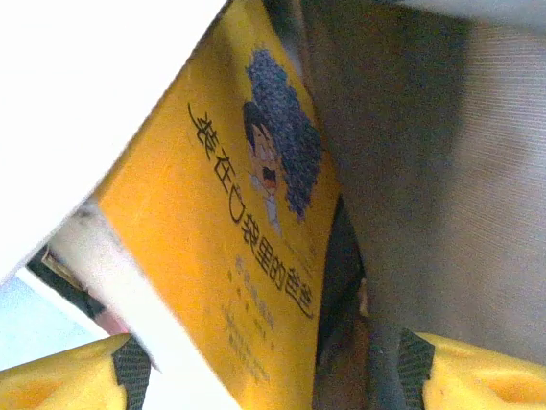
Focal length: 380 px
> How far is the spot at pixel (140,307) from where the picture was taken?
0.079 meters
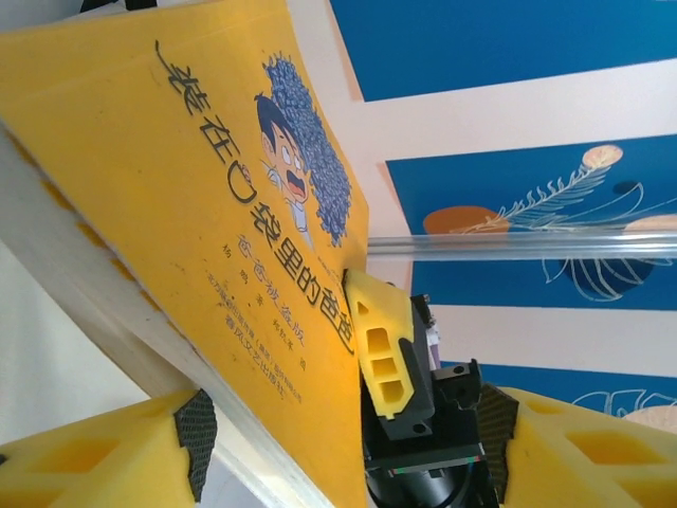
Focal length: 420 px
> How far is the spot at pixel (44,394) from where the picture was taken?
0.251 meters
